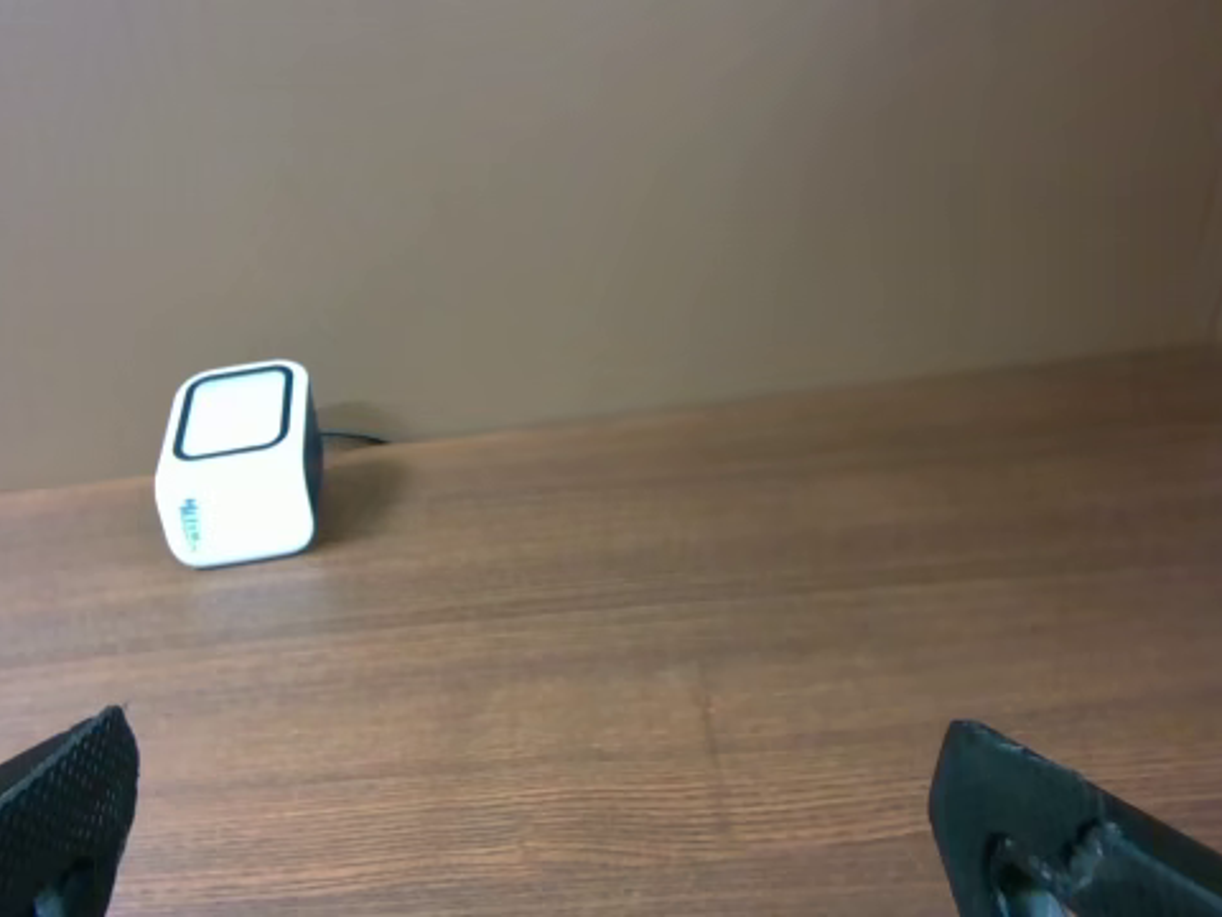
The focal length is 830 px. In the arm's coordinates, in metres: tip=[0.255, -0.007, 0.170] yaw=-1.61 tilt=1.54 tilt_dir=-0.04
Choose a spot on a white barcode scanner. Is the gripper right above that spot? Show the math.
White barcode scanner: pixel (240, 462)
Going straight down, the gripper lands: below the image
Offset right in the image ~ -0.189 m
Offset up in the image ~ 0.364 m
Image right, in the arm's axes = (cos(yaw), sin(yaw)) = (cos(-1.61), sin(-1.61)) = (-0.039, -0.999)
Image up, in the arm's axes = (-sin(yaw), cos(yaw)) = (0.999, -0.039)
Move = offset right * image right + offset up * image up = -0.189 * (-0.039, -0.999) + 0.364 * (0.999, -0.039) = (0.371, 0.175) m
Goal = tip + move = (0.255, -0.007) + (0.371, 0.175) = (0.626, 0.168) m
Length of the move = sqrt(0.371**2 + 0.175**2) = 0.410 m
Lined up (within 0.02 m)? 0.410 >= 0.02, so no
